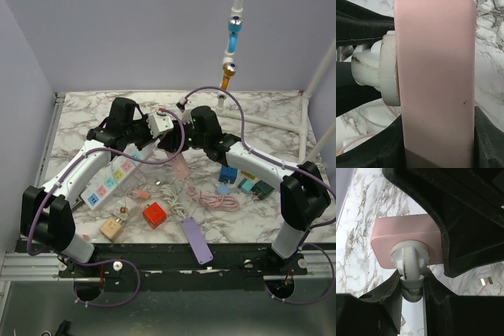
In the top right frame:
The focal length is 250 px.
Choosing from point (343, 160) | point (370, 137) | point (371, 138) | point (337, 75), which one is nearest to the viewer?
point (343, 160)

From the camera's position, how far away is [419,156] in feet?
0.309

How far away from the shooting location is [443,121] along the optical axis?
0.291ft

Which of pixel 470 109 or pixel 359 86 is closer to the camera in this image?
pixel 470 109

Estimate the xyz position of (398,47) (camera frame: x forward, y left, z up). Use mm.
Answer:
(83, 7, 12)

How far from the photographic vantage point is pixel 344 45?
10.7 cm

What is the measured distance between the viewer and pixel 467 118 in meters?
0.088

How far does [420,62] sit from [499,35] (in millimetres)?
259

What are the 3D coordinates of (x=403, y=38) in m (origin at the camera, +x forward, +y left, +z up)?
(0.082, 0.005, 0.015)

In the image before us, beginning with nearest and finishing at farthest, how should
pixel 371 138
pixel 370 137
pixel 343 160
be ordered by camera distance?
1. pixel 343 160
2. pixel 371 138
3. pixel 370 137

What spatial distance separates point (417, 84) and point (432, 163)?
3.2cm

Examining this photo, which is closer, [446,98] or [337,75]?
[446,98]

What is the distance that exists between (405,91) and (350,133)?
406 millimetres

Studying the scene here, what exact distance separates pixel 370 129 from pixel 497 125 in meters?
0.228

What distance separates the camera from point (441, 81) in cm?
8.4

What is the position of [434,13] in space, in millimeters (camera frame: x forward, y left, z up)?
(79, -5, 23)

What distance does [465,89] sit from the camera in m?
0.085

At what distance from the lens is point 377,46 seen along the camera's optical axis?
4.18 inches

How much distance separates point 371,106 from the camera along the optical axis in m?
0.441

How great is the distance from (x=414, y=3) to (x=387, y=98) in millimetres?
37

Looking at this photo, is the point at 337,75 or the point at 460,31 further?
the point at 337,75

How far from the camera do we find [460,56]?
0.267 feet

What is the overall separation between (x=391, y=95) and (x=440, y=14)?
35 mm
